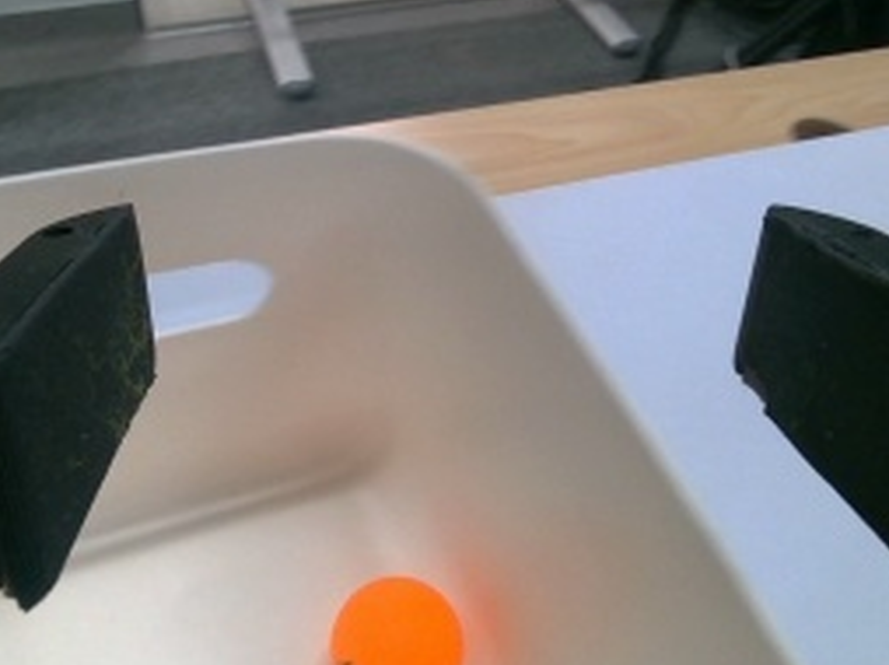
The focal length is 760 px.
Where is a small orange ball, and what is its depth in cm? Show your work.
Location: (397, 628)
Edges: (330, 649), (463, 649)
Span in the image = 463 - 330 = 133 px
True span ≈ 4.0 cm
Distance = focal length × true span / span in the image = 760 × 4.0 / 133 = 22.9 cm
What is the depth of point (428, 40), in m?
1.758
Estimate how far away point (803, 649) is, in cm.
25.8
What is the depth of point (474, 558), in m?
0.236
